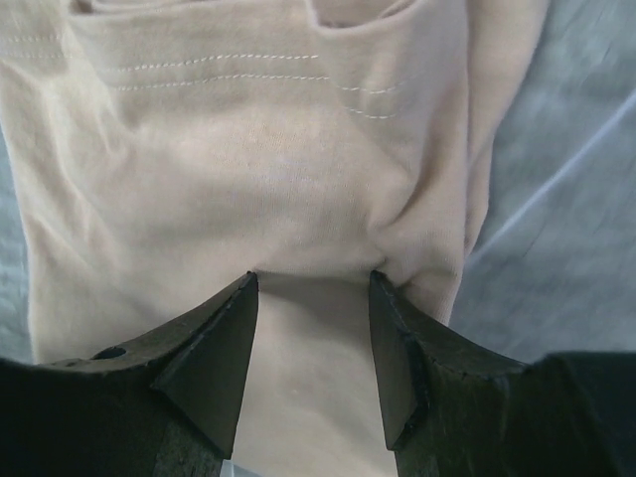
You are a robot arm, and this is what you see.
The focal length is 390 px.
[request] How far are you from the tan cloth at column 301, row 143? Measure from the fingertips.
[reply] 2.1 inches
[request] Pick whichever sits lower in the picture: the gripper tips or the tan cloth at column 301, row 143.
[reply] the gripper tips
